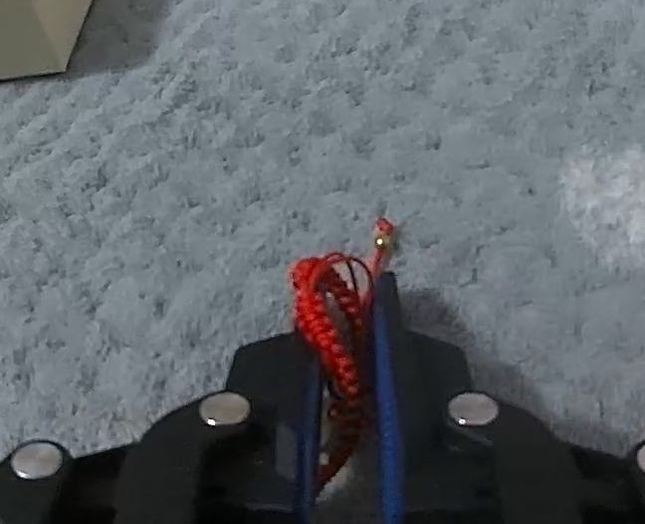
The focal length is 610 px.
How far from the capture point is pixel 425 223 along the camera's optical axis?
138mm

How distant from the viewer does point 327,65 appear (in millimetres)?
165

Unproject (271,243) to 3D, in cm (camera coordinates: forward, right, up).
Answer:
(14.0, -1.2, 0.4)

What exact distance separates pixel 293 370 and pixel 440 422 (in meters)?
0.026

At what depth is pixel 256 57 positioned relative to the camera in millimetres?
170

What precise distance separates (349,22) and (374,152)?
0.164 ft

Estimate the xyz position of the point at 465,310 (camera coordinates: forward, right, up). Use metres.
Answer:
(0.126, 0.030, -0.011)

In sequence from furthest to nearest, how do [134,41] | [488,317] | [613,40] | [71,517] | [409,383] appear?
[134,41], [613,40], [488,317], [409,383], [71,517]

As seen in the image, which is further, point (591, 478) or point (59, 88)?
point (59, 88)

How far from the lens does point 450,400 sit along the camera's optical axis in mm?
87

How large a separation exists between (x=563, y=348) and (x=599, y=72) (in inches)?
3.22

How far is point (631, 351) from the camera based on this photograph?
11.6 cm

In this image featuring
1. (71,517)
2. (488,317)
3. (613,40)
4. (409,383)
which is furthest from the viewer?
(613,40)

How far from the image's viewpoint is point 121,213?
149mm

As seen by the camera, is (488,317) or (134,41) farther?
(134,41)

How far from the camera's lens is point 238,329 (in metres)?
0.131

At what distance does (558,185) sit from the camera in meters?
0.137

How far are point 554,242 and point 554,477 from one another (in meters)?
0.073

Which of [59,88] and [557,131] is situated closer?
[557,131]

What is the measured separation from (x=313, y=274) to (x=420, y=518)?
0.182ft

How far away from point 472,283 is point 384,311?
1.16 inches

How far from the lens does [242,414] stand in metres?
0.084

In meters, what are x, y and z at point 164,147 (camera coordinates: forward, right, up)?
(0.157, -0.042, 0.029)
